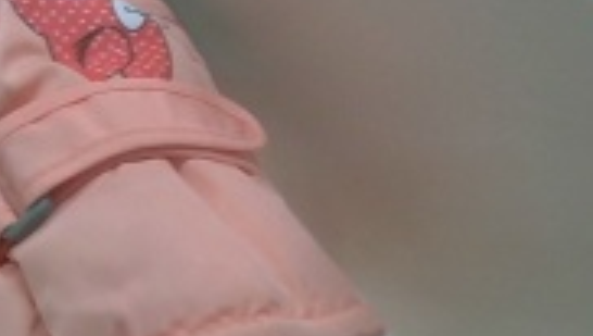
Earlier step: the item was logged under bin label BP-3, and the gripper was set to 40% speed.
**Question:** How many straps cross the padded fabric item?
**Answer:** One strap

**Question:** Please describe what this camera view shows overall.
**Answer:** A padded pink fabric item, which looks like a winter glove, fills the left side of the view. It has a strap across it and a red printed figure with pale dots near the top. The rest of the view is a plain, blurry greyish surface.

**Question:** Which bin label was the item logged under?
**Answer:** The item was logged under bin label BP-3.

**Question:** How far away does the spot at x=509, y=177 sit from the point where this was shot? Roughly is fine.
**Answer:** About 16 centimeters.

**Question:** What's farther from the viewpoint: the pink glove at x=102, y=210 or the spot at pixel x=317, y=112?
**Answer:** The spot at pixel x=317, y=112.

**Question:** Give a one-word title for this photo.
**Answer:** Glove

**Question:** Would you say the spot at pixel x=8, y=190 or the spot at pixel x=448, y=53 is farther from the camera?
**Answer:** The spot at pixel x=448, y=53.

**Question:** Need depth of the spot at pixel x=37, y=125 from the camera. Roughly is fine.
**Answer:** About 14 centimeters.

